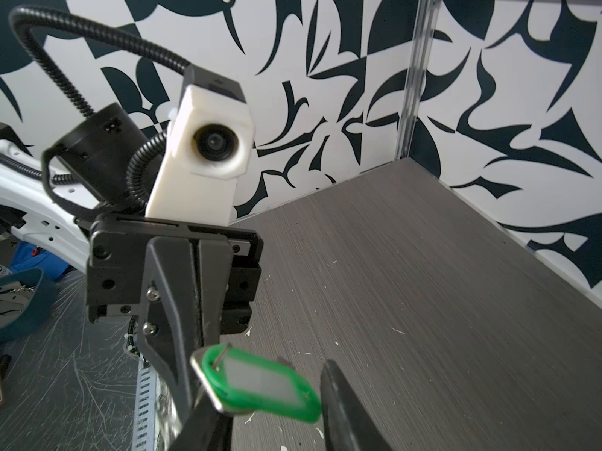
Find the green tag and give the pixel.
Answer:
[266, 386]

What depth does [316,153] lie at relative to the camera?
782 millimetres

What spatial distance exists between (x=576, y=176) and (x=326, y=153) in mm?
525

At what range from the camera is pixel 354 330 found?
19.59 inches

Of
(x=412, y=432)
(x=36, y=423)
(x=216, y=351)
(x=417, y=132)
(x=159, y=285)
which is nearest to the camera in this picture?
(x=216, y=351)

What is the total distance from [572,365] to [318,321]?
400mm

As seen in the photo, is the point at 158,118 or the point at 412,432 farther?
the point at 158,118

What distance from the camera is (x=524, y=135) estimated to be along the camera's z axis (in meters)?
0.553

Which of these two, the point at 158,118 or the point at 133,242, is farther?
the point at 158,118

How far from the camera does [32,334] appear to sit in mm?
548

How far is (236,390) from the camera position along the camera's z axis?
0.070 m

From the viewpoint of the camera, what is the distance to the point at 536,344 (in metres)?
0.458

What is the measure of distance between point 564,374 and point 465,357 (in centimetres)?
13.1

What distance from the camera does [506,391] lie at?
0.418 metres

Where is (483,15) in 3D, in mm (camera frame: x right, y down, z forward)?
(363, -395, 548)

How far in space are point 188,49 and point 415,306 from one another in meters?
0.672

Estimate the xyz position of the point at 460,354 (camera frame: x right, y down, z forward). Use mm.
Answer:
(270, 207, 456)

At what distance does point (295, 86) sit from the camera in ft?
2.088
